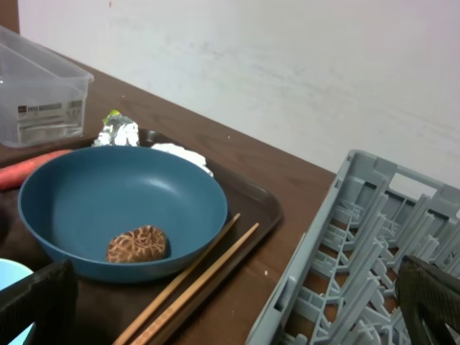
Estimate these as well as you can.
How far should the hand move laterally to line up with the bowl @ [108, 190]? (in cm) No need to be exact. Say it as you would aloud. Left by sixteen centimetres.
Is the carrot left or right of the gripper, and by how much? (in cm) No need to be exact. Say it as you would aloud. Left by twenty-six centimetres.
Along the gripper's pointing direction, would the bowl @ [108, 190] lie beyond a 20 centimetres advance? Yes.
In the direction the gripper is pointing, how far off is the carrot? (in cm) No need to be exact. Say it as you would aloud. Twenty-three centimetres.
